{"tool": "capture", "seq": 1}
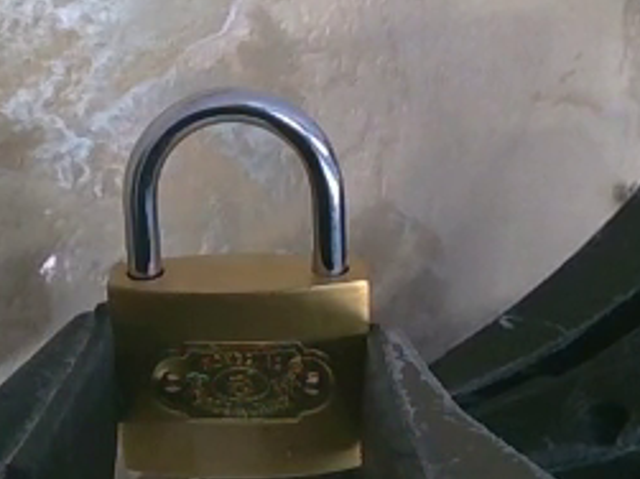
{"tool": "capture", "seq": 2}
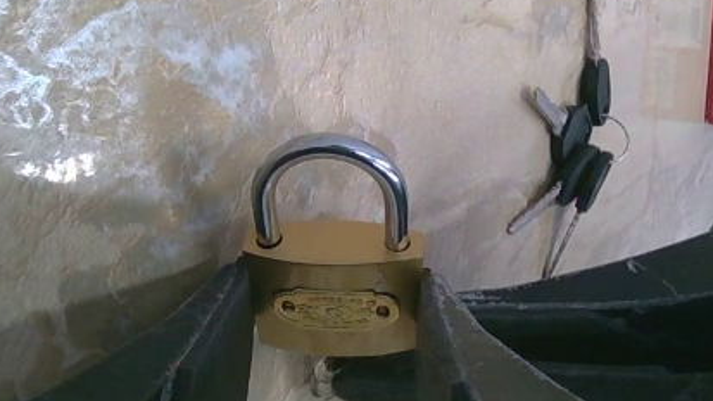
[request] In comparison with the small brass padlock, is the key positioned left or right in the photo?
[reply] right
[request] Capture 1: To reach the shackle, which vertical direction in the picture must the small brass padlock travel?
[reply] up
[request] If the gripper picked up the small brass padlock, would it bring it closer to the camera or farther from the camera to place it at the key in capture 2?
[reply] farther
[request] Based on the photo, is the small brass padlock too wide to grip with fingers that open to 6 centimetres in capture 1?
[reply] No
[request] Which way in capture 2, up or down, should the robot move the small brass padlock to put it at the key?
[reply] up
